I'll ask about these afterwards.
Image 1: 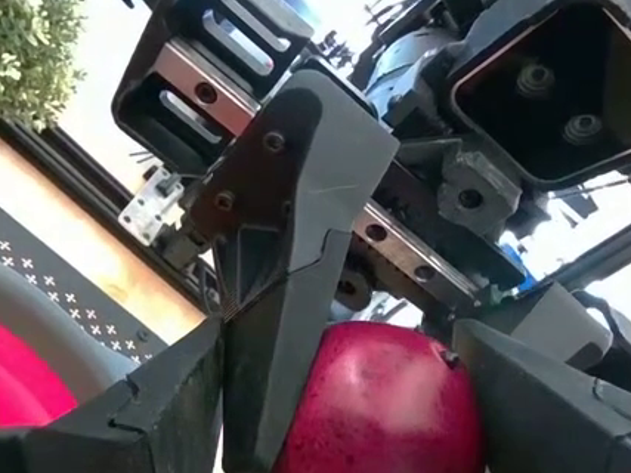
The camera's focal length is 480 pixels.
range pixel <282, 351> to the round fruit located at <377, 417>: 2 cm
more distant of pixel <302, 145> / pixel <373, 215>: pixel <373, 215>
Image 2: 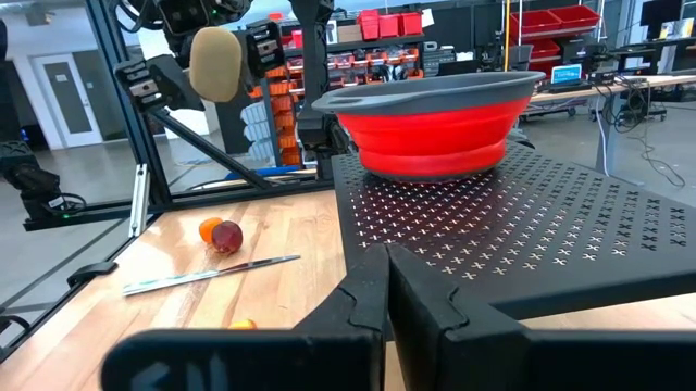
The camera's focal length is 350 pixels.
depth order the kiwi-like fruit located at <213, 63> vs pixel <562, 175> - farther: the kiwi-like fruit located at <213, 63>
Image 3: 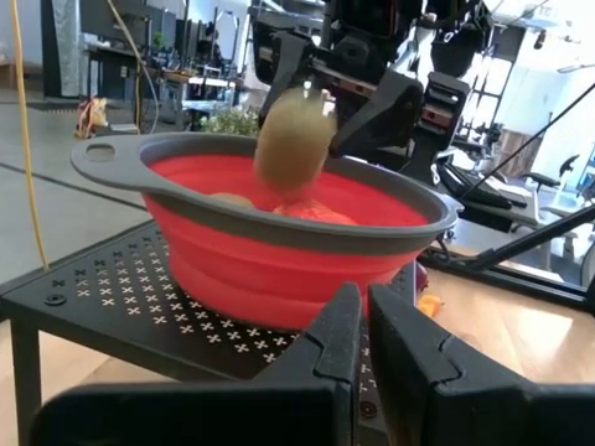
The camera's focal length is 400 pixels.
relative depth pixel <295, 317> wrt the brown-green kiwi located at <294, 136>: -4 cm
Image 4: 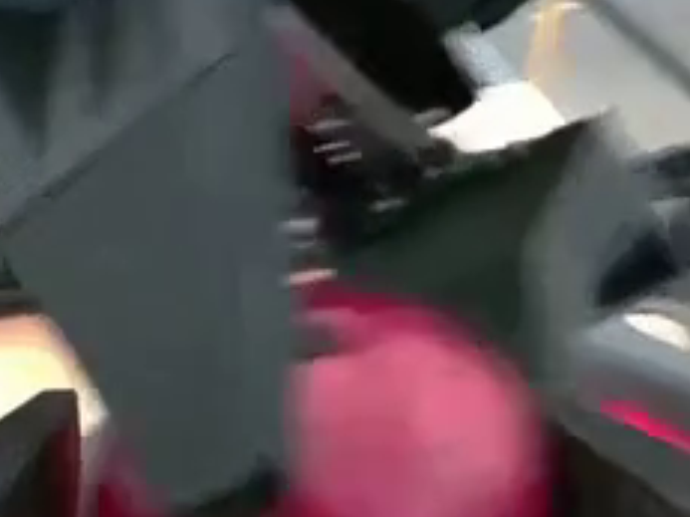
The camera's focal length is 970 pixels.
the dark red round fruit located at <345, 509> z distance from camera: 8 cm
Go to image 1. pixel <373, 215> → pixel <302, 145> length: 4 cm
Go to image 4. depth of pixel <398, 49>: 15 cm
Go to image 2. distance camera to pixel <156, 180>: 72 cm
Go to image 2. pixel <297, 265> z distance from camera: 48 cm
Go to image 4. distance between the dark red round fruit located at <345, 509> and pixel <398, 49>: 9 cm
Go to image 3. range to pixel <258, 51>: 34 cm
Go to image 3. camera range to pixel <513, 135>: 429 cm
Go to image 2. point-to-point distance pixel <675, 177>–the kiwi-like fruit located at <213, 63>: 364 cm
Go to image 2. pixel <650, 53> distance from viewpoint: 377 cm
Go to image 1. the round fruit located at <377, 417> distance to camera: 8 cm
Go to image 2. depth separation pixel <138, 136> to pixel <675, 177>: 206 cm
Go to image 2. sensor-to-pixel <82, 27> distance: 469 cm
